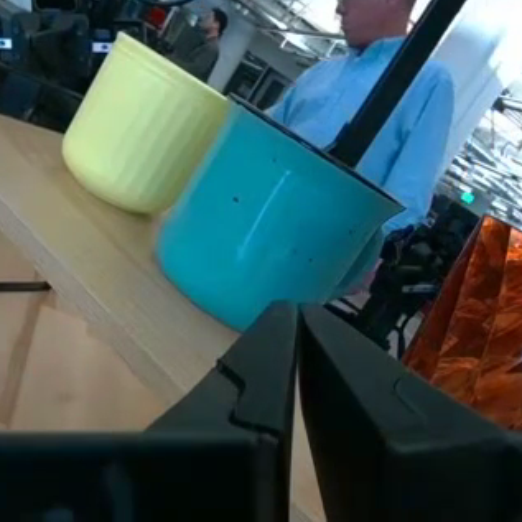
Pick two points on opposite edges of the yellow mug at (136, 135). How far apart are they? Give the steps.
True size ≈ 9.3 cm
Opposite edges: (100, 196), (177, 68)
Size in pixels = √((177 − 100)² + (196 − 68)²) = 149 px
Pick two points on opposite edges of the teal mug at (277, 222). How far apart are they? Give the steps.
True size ≈ 9.9 cm
Opposite edges: (218, 316), (322, 152)
Size in pixels = √((322 − 218)² + (316 − 152)²) = 194 px
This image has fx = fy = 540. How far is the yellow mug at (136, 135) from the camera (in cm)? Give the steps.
Depth = focal length × true size / size in pixels = 540 × 9.3 / 149 = 33.7 cm
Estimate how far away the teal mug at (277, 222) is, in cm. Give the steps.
Depth = focal length × true size / size in pixels = 540 × 9.9 / 194 = 27.6 cm
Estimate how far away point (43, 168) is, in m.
0.324
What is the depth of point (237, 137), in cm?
27.0
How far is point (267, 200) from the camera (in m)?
0.260
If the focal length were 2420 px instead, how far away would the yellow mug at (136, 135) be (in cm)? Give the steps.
Depth = focal length × true size / size in pixels = 2420 × 9.3 / 149 = 151.0 cm
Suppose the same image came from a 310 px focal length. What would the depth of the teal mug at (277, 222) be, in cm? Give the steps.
Depth = focal length × true size / size in pixels = 310 × 9.9 / 194 = 15.8 cm
